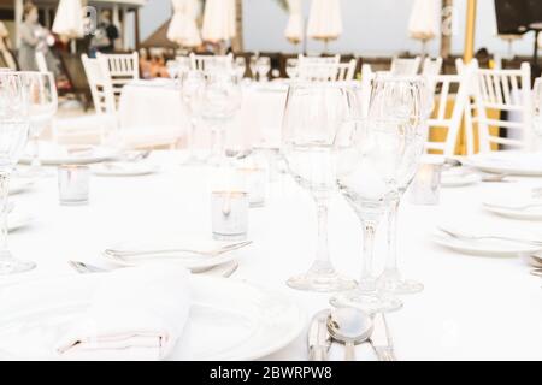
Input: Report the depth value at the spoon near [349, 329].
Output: Depth: 103.5 cm.
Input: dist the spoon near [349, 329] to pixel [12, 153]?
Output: Close to 48.2 cm.
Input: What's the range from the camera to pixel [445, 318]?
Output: About 111.9 cm.
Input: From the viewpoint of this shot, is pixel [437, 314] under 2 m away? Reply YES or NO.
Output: YES
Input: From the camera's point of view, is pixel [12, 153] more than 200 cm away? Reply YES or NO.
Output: NO
